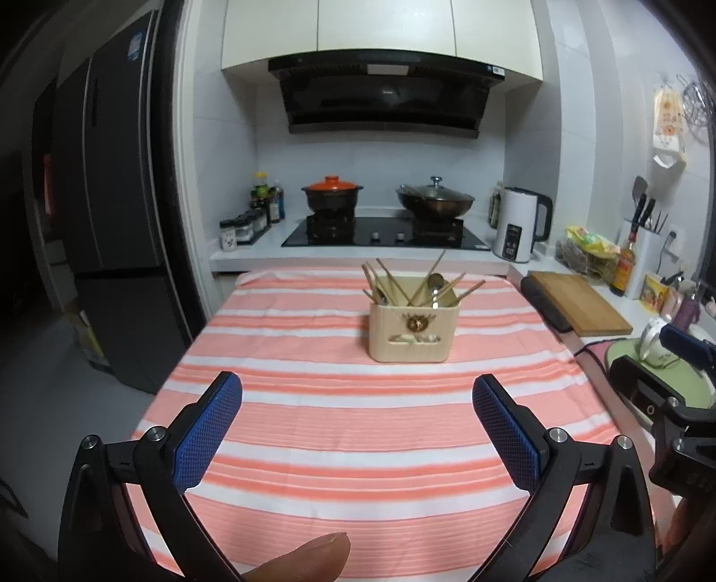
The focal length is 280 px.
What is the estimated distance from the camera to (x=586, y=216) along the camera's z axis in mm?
793

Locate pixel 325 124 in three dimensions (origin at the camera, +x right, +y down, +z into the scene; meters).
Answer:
(-0.138, -0.777, 1.073)

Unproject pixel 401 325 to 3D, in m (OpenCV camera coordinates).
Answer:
(0.079, 0.050, 0.475)

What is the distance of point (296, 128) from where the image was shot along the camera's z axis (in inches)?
42.94

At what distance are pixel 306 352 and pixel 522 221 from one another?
0.763 metres

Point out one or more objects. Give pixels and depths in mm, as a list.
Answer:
- pink-and-white striped cloth [313,447]: 356 mm

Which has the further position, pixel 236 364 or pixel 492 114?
pixel 492 114

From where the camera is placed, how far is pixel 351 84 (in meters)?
0.894

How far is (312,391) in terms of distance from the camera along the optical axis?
45.3 cm

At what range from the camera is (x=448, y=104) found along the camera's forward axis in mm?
933

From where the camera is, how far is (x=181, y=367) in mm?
485

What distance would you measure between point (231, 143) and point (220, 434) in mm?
1183

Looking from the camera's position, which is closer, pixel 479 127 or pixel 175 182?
pixel 175 182

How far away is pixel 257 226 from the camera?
107.6cm

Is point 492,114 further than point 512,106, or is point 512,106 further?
point 492,114

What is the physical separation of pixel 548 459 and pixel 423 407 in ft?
1.280

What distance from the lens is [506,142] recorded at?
1.102 metres

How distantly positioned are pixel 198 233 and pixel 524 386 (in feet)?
3.252
